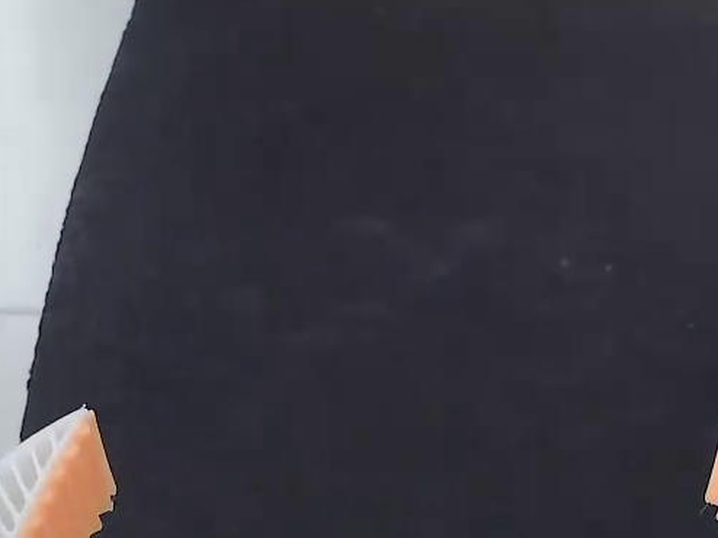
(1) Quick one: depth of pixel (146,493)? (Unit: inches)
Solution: approximately 14.4 inches
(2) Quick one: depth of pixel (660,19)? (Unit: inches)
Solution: approximately 21.4 inches
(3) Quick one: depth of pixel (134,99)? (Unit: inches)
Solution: approximately 19.7 inches
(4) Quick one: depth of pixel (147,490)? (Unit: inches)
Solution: approximately 14.5 inches
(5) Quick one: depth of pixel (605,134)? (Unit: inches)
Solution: approximately 18.9 inches
